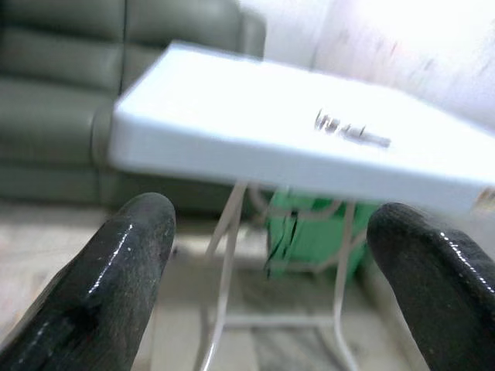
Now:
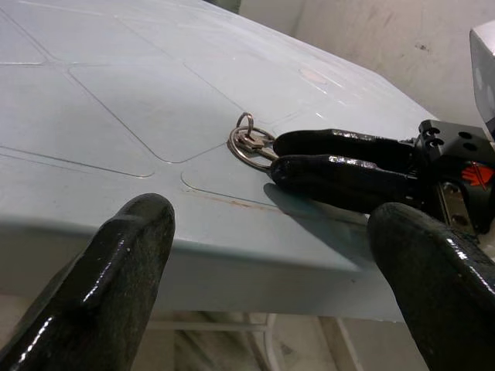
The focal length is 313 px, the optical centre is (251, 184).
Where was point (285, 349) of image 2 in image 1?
[354, 346]
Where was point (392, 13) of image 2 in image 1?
[395, 43]
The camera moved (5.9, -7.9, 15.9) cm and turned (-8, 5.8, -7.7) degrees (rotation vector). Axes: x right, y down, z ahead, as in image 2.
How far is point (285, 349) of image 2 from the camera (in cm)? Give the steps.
In image 1: (354, 346)
Lens distortion: small
With the camera's turn undone = (354, 346) rotated by (8, -5.8, 7.7) degrees = (297, 300)
Disparity in y = 300 - 349 = -49 px
Pixels from centre = 300 - 184 = 116 px
Depth = (focal length × move down - pixels from centre × move ahead) / disparity = (313 × (-7.9) - 116 × 15.9) / (-49) = (-2472.7 - 1844.4) / (-49) = -4317.1 / (-49) = 88.1 cm
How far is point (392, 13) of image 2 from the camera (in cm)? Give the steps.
In image 1: (395, 43)
Lens distortion: small
With the camera's turn undone = (395, 43) rotated by (8, -5.8, 7.7) degrees = (387, 14)
Disparity in x = 387 - 392 = -5 px, too small to triangulate
Depth by eye ≈ 98.0 cm
